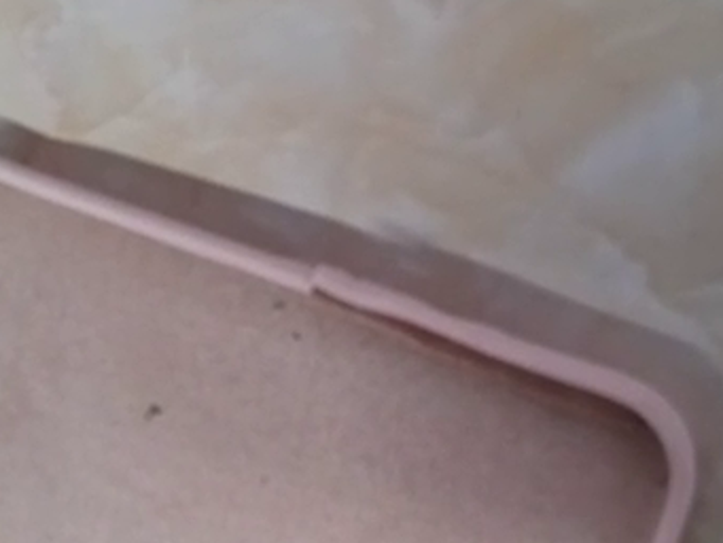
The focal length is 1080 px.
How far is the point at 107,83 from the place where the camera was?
191 mm

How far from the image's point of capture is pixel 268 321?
0.18m

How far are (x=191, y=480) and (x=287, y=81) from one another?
0.07 m

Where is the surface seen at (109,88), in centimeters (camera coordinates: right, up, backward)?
(-4.6, 3.3, -19.1)

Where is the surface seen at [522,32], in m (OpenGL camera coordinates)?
(0.025, 0.037, -0.163)

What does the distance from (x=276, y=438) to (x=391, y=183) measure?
0.04 meters

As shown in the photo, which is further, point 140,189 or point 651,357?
point 140,189

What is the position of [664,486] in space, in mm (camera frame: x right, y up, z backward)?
(44, -32, -153)

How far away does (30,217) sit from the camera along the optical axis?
0.19 metres

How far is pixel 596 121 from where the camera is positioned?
0.521 feet

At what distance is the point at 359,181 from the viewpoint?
0.17 meters

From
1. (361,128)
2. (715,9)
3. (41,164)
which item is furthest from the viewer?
(41,164)

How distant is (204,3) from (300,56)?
0.02m

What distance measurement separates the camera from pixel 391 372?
168mm

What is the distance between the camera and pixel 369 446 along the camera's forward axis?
0.554 ft

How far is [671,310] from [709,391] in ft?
0.04

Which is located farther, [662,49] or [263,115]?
[263,115]

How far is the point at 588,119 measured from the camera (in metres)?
0.16

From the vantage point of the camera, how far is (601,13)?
159 millimetres

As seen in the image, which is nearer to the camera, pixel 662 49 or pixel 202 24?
pixel 662 49

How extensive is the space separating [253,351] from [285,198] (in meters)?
0.03

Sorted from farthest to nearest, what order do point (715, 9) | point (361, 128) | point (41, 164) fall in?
point (41, 164)
point (361, 128)
point (715, 9)
